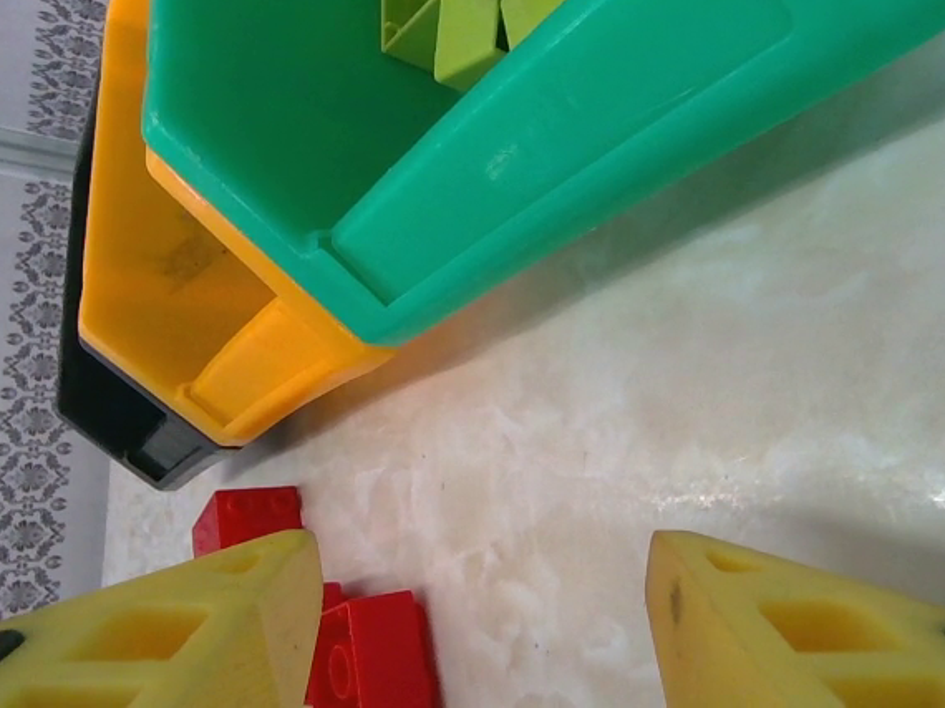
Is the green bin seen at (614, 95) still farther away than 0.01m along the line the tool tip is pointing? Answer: Yes.
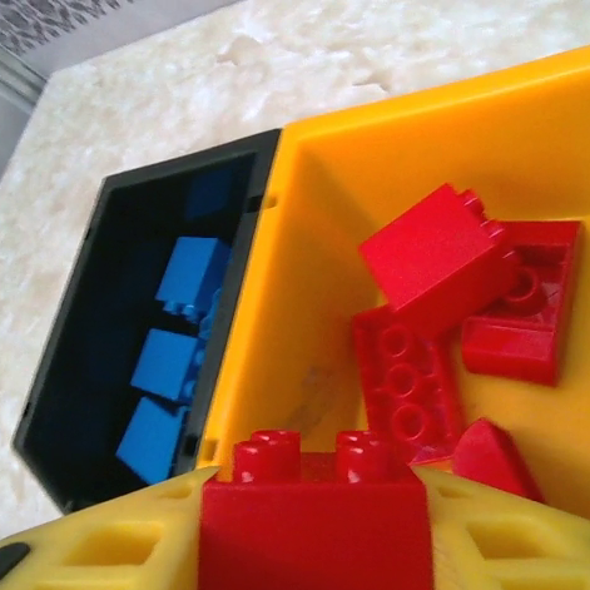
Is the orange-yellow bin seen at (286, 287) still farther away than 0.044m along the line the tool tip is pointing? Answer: Yes.
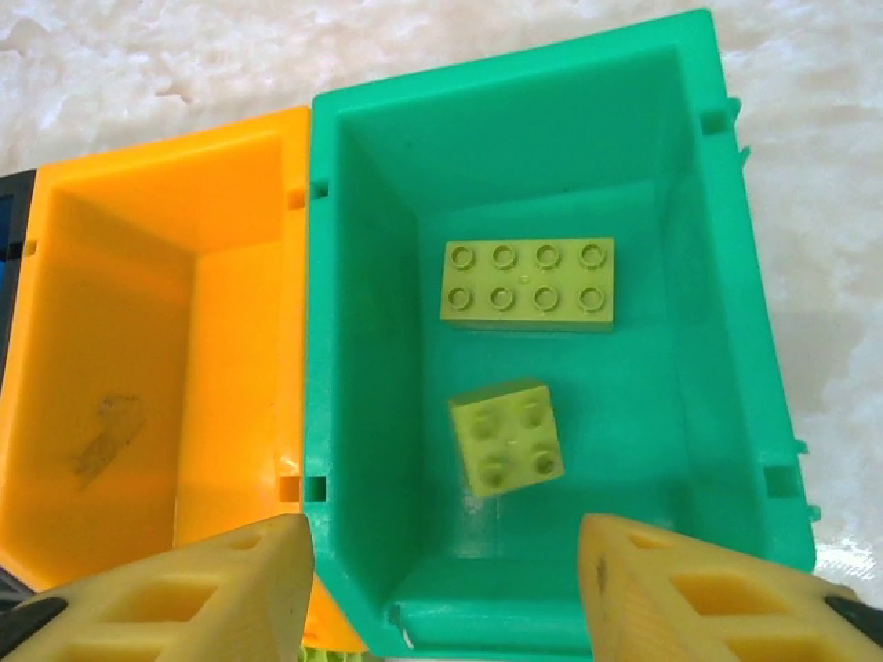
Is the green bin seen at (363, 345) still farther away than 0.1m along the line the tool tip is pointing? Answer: No.
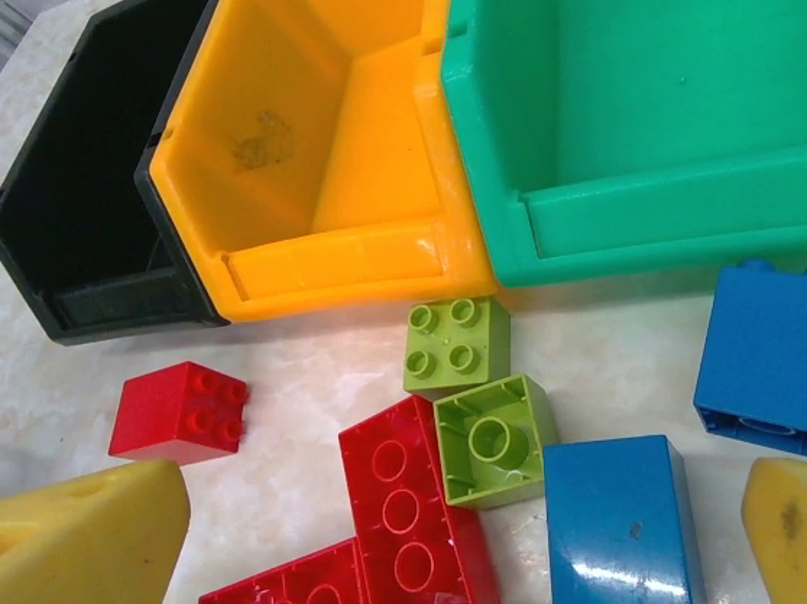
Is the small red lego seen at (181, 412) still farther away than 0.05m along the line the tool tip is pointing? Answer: Yes.
